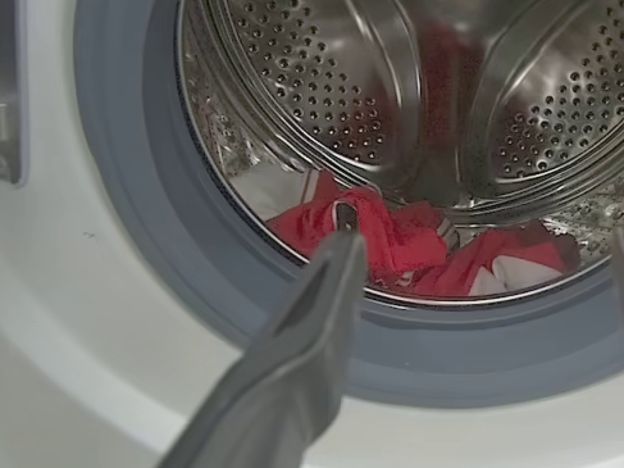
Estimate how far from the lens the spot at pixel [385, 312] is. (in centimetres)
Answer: 43.6
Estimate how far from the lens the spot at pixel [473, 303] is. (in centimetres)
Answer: 44.2
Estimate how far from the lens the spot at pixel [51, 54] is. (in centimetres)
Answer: 31.4
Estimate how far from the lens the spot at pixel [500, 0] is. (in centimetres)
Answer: 60.0
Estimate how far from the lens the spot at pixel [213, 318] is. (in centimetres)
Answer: 37.5
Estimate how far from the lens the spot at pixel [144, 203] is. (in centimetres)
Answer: 34.5
